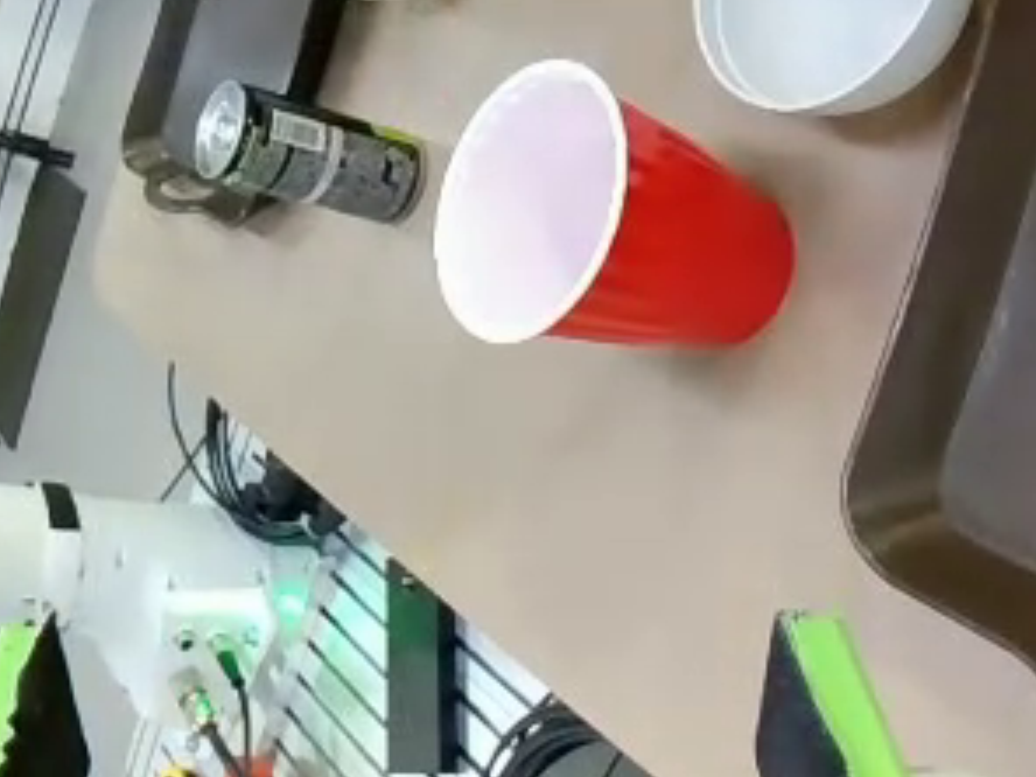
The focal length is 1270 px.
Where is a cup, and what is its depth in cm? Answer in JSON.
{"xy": [600, 267], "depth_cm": 39.2}
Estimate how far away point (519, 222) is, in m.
0.462
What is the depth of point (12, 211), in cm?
433.7
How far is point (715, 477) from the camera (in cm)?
47.1
